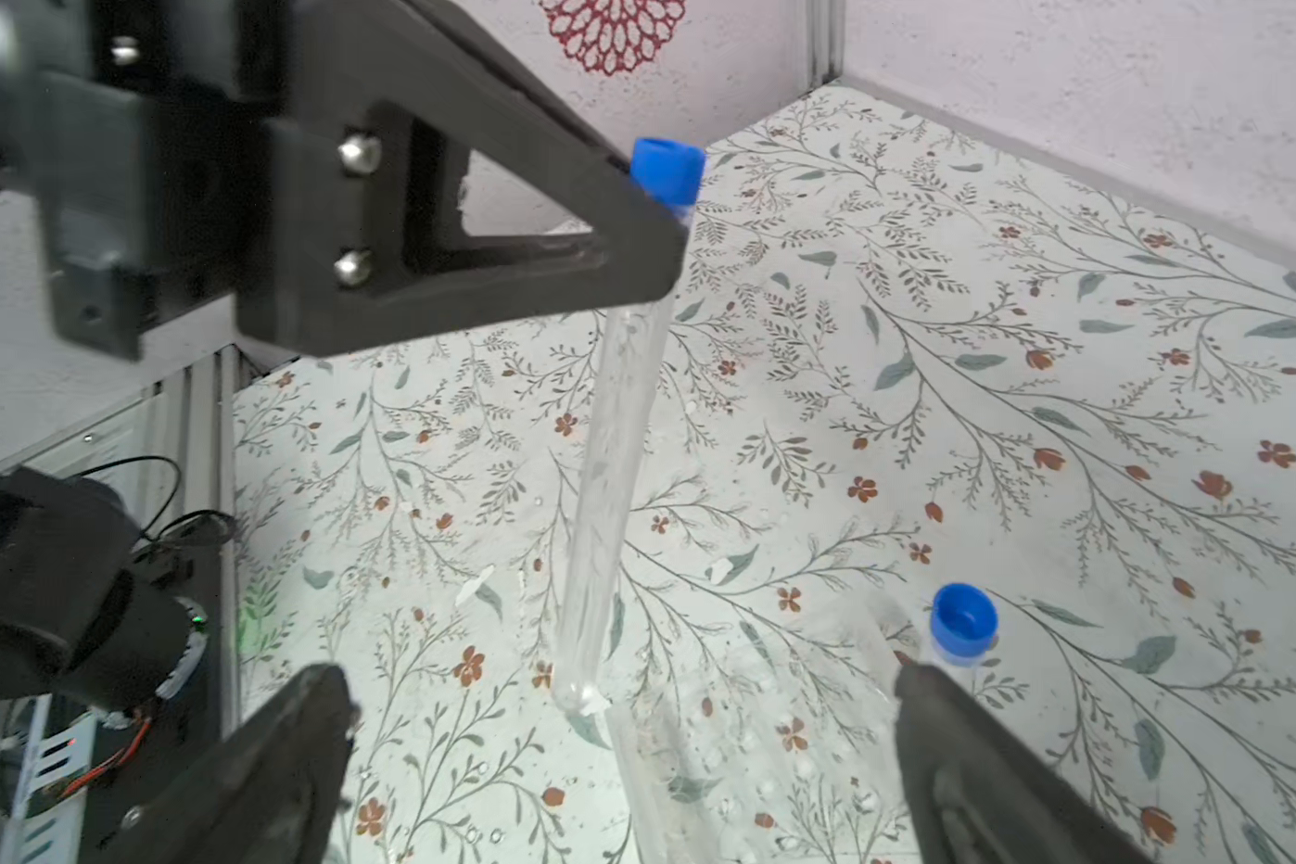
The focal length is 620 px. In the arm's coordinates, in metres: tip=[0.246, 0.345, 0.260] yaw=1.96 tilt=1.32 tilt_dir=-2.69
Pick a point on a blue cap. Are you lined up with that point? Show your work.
Blue cap: pixel (669, 162)
Spot straight below the gripper: below the picture
Gap right in the picture ≈ 0.020 m
Gap up in the picture ≈ 0.081 m
Picture right, in the arm's axes = (cos(yaw), sin(yaw)) = (cos(1.96), sin(1.96)) = (-0.379, 0.925)
Picture up, in the arm's axes = (-sin(yaw), cos(yaw)) = (-0.925, -0.379)
Move = gap right × picture right + gap up × picture up = 0.020 × (-0.379, 0.925) + 0.081 × (-0.925, -0.379) = (-0.083, -0.012) m
Goal = tip + move = (0.246, 0.345) + (-0.083, -0.012) = (0.163, 0.333) m
Length of the move = √((-0.083)² + (-0.012)²) = 0.084 m
Lined up (within 0.02 m)? 0.084 ≥ 0.02, so no
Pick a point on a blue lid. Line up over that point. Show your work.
Blue lid: pixel (966, 622)
Spot straight below the gripper: below the picture
Gap right in the picture ≈ 0.076 m
Gap up in the picture ≈ 0.040 m
Picture right, in the arm's axes = (cos(yaw), sin(yaw)) = (cos(1.96), sin(1.96)) = (-0.379, 0.925)
Picture up, in the arm's axes = (-sin(yaw), cos(yaw)) = (-0.925, -0.379)
Move = gap right × picture right + gap up × picture up = 0.076 × (-0.379, 0.925) + 0.040 × (-0.925, -0.379) = (-0.066, 0.055) m
Goal = tip + move = (0.246, 0.345) + (-0.066, 0.055) = (0.180, 0.400) m
Length of the move = √((-0.066)² + 0.055²) = 0.086 m
Lined up to begin with (within 0.02 m)? 0.086 ≥ 0.02, so no
